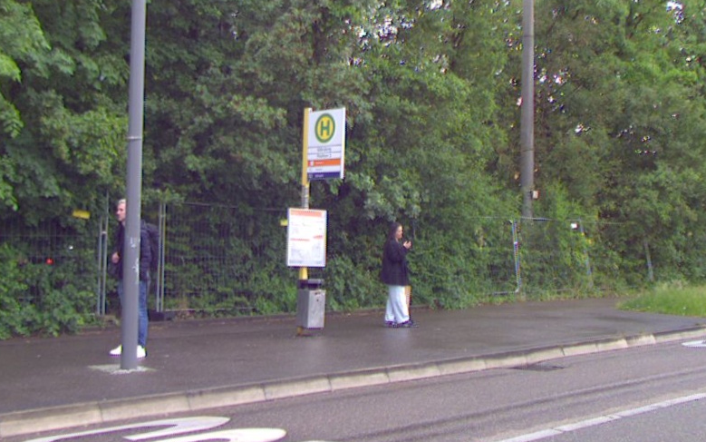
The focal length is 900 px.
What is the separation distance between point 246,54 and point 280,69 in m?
1.36

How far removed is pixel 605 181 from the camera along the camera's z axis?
29.0m

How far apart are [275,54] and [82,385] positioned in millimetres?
8274

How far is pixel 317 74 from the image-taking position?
15.9 meters

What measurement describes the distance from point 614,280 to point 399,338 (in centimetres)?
1385

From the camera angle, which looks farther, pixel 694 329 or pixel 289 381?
pixel 694 329

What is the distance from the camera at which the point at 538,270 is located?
2288 cm

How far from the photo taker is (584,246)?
24.8 m

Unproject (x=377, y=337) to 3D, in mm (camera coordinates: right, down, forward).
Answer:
(337, 1656, 13414)

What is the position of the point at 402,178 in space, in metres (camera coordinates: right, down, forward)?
(1.00, -0.86, 19.16)

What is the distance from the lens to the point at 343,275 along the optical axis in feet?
59.0

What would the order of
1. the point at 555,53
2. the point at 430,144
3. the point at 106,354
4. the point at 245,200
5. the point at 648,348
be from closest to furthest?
the point at 106,354, the point at 648,348, the point at 245,200, the point at 430,144, the point at 555,53

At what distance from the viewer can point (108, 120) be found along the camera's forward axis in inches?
515

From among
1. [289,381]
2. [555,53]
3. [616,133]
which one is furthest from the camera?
[616,133]

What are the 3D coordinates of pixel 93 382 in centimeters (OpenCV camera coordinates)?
(-260, 155, 876)

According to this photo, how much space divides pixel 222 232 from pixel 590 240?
10713 mm

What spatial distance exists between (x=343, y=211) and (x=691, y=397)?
361 inches

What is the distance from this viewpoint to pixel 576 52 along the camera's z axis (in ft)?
96.8

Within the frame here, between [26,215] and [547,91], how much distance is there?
1798cm

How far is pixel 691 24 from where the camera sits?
34606 millimetres

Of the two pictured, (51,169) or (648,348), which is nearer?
(51,169)

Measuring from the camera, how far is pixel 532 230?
2362cm

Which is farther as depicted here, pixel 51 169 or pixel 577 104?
pixel 577 104
